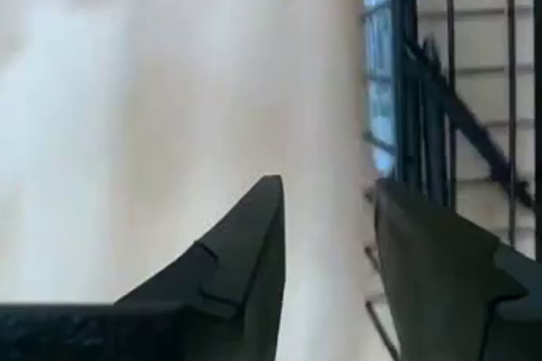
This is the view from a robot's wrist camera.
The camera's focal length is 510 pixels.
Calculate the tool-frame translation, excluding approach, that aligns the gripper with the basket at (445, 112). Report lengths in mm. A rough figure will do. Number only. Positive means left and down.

(-69, 33)

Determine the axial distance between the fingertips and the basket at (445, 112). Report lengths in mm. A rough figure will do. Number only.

144

